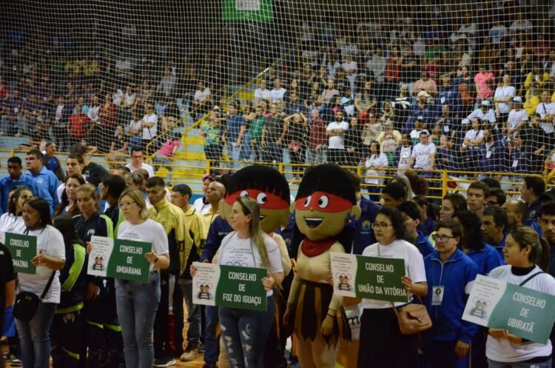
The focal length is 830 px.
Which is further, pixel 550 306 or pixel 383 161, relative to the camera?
pixel 383 161

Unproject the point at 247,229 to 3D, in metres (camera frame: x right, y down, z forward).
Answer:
(-0.20, 0.30, 5.46)

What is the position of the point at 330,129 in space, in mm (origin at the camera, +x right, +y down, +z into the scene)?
(819, -847, 12898)

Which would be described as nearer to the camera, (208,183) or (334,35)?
(208,183)

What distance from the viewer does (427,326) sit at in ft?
16.3

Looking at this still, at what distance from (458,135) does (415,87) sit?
1.42m

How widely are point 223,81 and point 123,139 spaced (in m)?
2.28

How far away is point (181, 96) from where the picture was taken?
53.4 feet

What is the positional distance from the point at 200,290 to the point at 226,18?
1142 centimetres

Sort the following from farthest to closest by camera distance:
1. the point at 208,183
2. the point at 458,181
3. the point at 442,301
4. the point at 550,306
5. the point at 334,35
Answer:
the point at 334,35, the point at 458,181, the point at 208,183, the point at 442,301, the point at 550,306

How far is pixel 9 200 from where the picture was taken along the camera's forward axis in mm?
6438

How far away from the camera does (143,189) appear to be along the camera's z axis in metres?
8.12

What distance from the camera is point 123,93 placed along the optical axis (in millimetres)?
16391

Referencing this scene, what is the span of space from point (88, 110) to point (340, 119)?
5763 mm

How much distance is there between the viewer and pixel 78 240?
6.31 metres

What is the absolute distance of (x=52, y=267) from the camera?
5.83 meters

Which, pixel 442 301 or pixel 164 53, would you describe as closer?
pixel 442 301

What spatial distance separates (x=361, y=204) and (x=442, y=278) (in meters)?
1.36

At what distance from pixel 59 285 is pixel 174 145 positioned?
350 inches

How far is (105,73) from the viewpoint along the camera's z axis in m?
17.2

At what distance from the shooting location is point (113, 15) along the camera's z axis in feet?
57.8

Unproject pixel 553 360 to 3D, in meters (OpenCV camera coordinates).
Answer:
(1.77, 1.13, 5.36)

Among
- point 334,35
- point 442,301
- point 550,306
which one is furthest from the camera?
point 334,35
